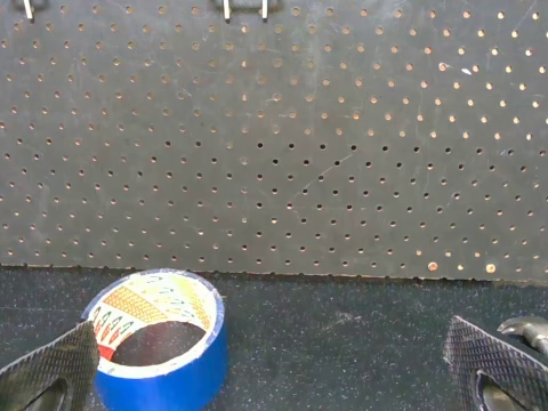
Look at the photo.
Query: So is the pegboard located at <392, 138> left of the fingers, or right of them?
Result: right
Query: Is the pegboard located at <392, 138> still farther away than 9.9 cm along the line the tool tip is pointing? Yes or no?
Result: Yes
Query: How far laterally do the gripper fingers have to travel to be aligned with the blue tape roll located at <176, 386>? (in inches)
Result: left: 2.1
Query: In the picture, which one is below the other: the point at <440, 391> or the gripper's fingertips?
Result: The point at <440, 391>
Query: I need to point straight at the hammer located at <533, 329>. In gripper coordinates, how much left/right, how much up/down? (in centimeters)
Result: right: 18.3, down: 12.6
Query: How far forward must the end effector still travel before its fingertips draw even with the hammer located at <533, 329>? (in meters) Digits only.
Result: 0.121
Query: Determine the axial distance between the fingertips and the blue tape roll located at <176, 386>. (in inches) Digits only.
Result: 2.4
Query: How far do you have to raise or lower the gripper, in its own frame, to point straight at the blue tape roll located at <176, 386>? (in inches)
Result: down: 4.3
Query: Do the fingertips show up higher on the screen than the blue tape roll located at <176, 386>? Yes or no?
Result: Yes
